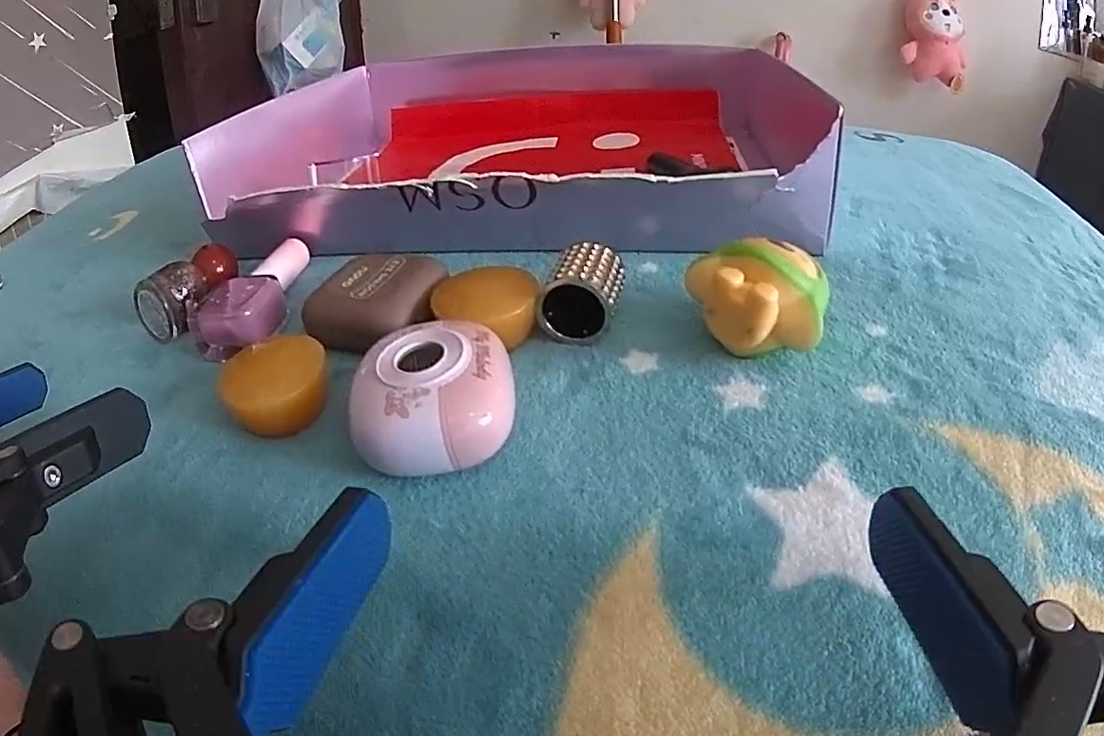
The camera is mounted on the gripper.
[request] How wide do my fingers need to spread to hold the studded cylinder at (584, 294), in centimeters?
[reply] 2.2 centimeters
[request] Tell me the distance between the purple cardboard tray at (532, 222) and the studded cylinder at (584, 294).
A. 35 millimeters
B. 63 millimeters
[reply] B. 63 millimeters
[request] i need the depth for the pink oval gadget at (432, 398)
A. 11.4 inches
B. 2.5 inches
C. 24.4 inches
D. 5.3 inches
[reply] D. 5.3 inches
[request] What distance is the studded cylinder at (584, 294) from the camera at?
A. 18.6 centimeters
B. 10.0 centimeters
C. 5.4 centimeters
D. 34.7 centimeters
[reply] A. 18.6 centimeters
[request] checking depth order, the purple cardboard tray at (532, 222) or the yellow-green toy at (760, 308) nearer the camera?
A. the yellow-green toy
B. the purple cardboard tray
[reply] A. the yellow-green toy
